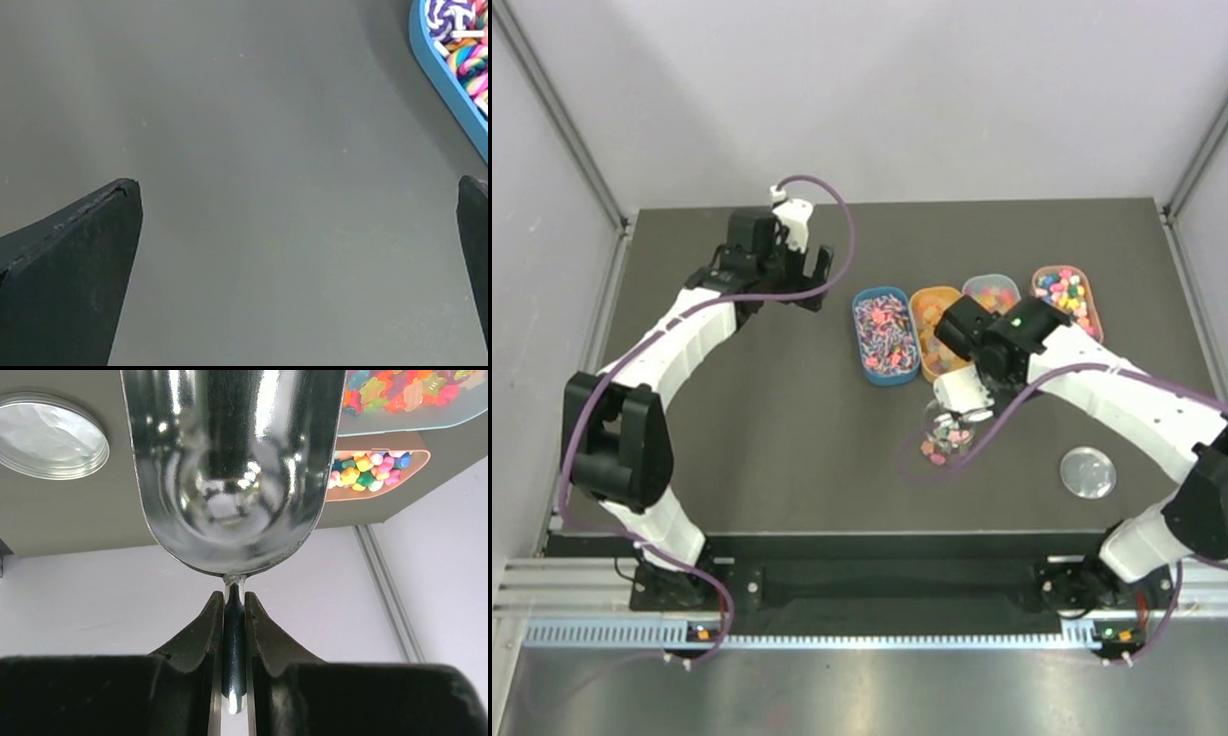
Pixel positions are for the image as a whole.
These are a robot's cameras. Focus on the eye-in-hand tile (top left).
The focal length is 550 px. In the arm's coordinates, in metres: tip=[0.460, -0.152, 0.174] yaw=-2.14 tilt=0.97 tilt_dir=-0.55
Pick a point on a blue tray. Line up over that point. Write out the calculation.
Blue tray: at (424, 38)
Going straight down, the gripper lands at: (306, 184)
Gap right in the image ~ 0.056 m
Gap up in the image ~ 0.068 m
Image right, in the arm's axes = (cos(yaw), sin(yaw)) = (cos(-2.14), sin(-2.14)) = (-0.539, -0.842)
Image up, in the arm's axes = (-sin(yaw), cos(yaw)) = (0.842, -0.539)
Move = gap right * image right + gap up * image up = 0.056 * (-0.539, -0.842) + 0.068 * (0.842, -0.539) = (0.027, -0.084) m
Target = tip + move = (0.460, -0.152) + (0.027, -0.084) = (0.487, -0.236) m
Distance to move = sqrt(0.027**2 + (-0.084)**2) = 0.088 m
Lined up already (within 0.02 m)? 0.088 >= 0.02, so no
